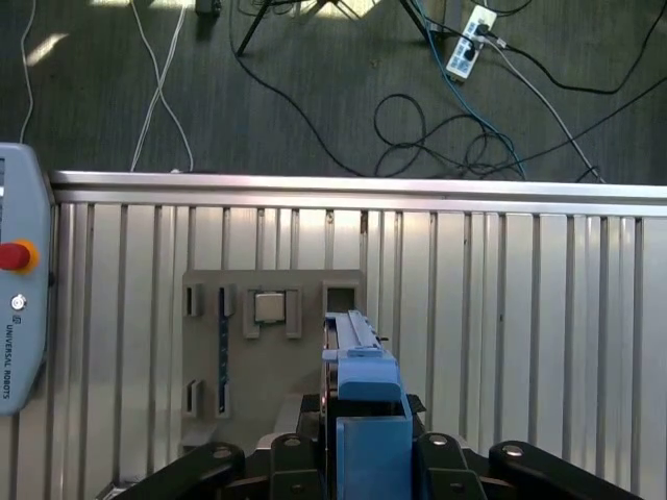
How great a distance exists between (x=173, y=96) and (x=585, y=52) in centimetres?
135.4

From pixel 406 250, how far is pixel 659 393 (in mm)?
336

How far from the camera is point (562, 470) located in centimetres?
10.2

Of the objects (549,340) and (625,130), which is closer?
(549,340)

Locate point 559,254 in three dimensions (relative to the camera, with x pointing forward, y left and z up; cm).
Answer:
(47.8, -26.5, 0.0)

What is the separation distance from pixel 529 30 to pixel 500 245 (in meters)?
1.20

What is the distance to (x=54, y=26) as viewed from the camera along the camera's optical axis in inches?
52.95

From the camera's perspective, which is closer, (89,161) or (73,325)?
(73,325)

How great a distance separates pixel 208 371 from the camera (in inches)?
18.39

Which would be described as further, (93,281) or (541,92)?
(541,92)

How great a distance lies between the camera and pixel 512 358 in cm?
47.6

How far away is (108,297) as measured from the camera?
1.572 feet

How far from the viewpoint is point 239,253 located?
0.48 m

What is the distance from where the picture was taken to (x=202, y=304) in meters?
0.47

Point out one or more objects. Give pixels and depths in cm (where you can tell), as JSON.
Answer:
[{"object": "grey fixture", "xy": [208, 343], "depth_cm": 46.8}, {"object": "slatted tabletop", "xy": [522, 343], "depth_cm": 47.6}, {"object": "disk", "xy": [348, 334]}]

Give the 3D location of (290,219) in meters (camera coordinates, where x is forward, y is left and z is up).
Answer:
(0.481, 0.047, 0.041)

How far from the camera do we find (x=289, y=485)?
0.09 meters

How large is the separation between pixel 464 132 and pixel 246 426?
1171 mm
